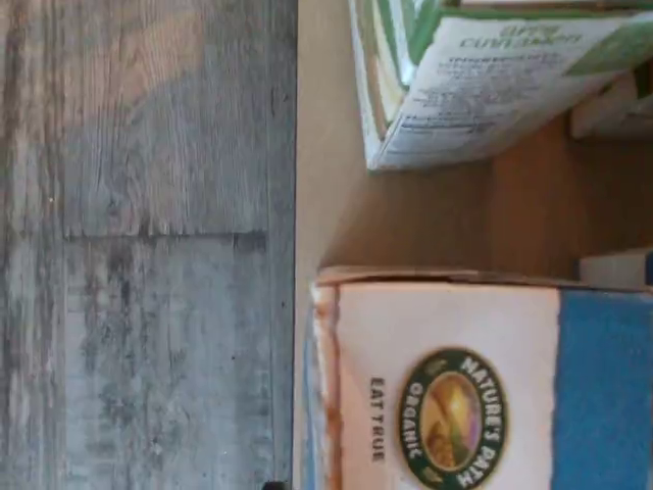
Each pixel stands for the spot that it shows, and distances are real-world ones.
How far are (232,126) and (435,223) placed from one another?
0.159 metres

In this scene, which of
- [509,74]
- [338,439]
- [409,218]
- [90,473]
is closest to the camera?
[338,439]

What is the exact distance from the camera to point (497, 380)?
0.118m

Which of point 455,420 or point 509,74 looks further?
point 509,74

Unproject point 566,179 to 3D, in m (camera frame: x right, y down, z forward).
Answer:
(0.119, -0.040, 0.319)

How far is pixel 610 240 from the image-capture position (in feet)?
1.039

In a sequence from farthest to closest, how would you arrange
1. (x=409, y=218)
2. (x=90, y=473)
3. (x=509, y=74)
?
(x=90, y=473) → (x=409, y=218) → (x=509, y=74)

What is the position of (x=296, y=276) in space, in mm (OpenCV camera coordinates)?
(-20, 10, 319)

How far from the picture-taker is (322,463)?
0.117 meters

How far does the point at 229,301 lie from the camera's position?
39.6 cm

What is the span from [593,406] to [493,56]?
0.078 m

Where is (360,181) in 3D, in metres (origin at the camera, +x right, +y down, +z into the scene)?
(0.013, -0.039, 0.318)

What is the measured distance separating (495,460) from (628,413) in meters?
0.026

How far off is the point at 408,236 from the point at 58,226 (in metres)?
0.232

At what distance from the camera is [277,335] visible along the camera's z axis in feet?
1.295

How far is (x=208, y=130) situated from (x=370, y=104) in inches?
7.40

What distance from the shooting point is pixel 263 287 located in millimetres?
396

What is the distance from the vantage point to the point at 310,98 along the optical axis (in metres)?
0.320

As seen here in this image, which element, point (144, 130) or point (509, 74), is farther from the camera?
point (144, 130)

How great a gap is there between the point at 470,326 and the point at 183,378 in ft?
1.020

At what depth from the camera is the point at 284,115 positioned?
1.308 feet

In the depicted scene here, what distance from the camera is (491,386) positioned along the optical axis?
0.118m

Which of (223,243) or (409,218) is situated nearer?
(409,218)
